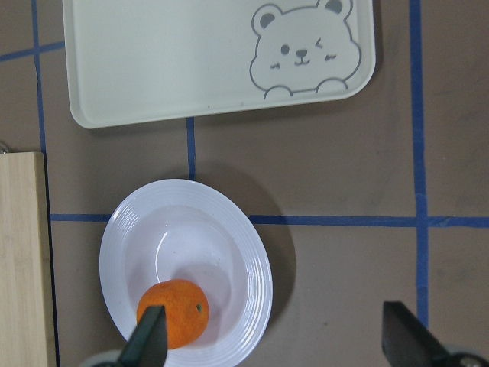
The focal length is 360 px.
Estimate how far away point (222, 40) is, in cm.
39.8
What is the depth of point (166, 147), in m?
0.433
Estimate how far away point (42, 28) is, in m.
0.497
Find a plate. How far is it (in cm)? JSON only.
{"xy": [176, 228], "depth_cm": 42.3}
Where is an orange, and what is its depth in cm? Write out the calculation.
Pixel: (182, 297)
Edge pixels: (149, 288), (202, 333)
Size in the image = √((202 - 149)² + (333 - 288)²) = 70 px
True size ≈ 7.5 cm
Depth = focal length × true size / size in the image = 360 × 7.5 / 70 = 38.6 cm
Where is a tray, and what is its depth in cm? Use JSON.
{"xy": [150, 60], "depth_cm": 43.2}
